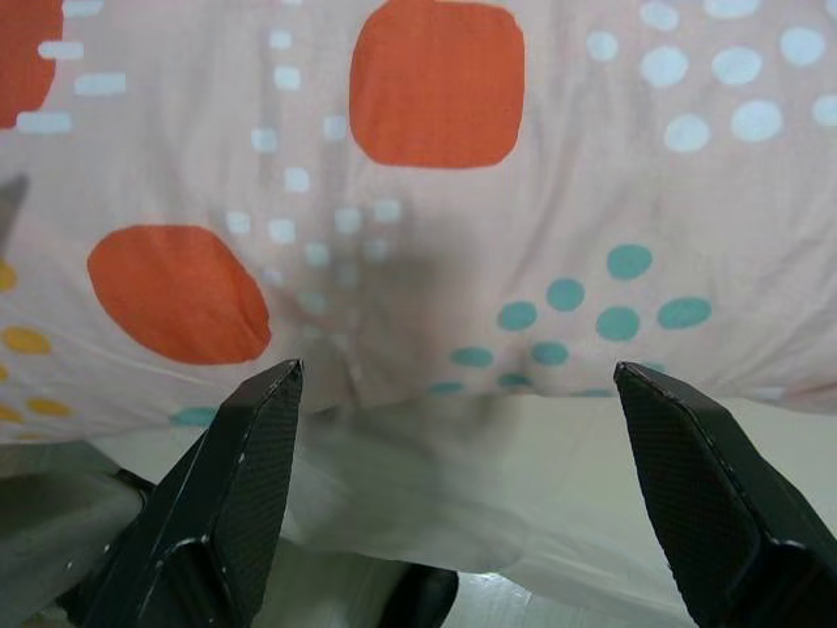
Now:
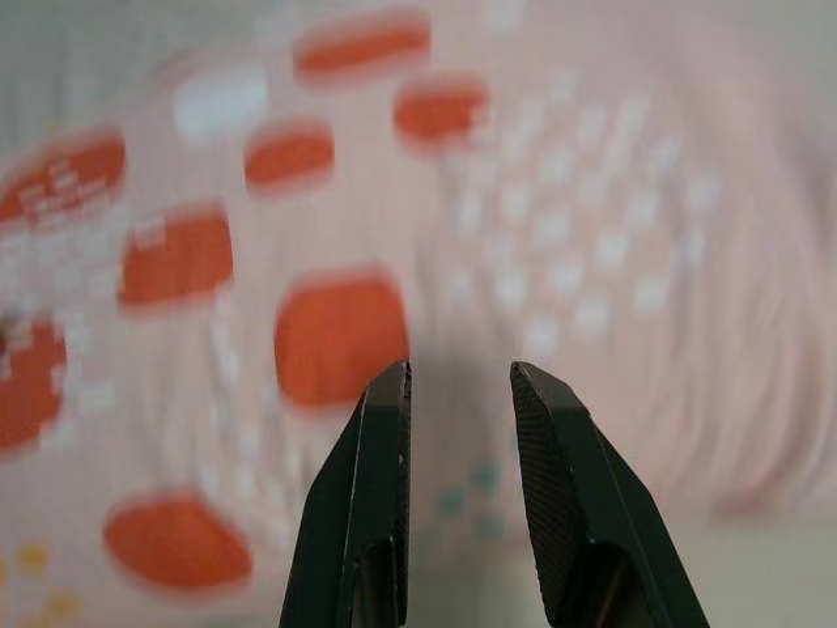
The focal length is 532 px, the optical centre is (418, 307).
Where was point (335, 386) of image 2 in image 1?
[419, 141]
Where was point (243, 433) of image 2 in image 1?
[291, 175]
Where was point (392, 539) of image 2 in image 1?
on the gripper
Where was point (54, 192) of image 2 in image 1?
out of view
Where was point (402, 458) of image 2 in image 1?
on the gripper
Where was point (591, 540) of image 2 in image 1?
on the gripper
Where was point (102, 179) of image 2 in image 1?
out of view
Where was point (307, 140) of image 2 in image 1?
out of view
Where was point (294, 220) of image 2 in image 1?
out of view
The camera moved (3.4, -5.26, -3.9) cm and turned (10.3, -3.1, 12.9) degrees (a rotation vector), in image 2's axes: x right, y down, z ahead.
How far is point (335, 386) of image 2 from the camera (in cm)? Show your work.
Same point in image 1: (419, 141)
Lens distortion: small
With the camera's turn undone = (419, 141) rotated by (-10.3, 3.1, -12.9) degrees = (422, 241)
Disparity in y = 241 − 386 = -145 px
Pixels from centre = 241 − 307 = -66 px
Depth = (focal length × move down − pixels from centre × move ahead) / disparity = (532 × (-5.26) − (-66) × (-3.9)) / (-145) = (-2798.32 − 257.4) / (-145) = -3055.72 / (-145) = 21.1 cm
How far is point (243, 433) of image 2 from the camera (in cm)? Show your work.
Same point in image 1: (291, 175)
Lens distortion: small
With the camera's turn undone = (291, 175) rotated by (-10.3, 3.1, -12.9) degrees = (309, 301)
Disparity in y = 301 − 433 = -132 px
Pixels from centre = 301 − 307 = -6 px
Depth = (focal length × move down − pixels from centre × move ahead) / disparity = (532 × (-5.26) − (-6) × (-3.9)) / (-132) = (-2798.32 − 23.4) / (-132) = -2821.72 / (-132) = 21.4 cm
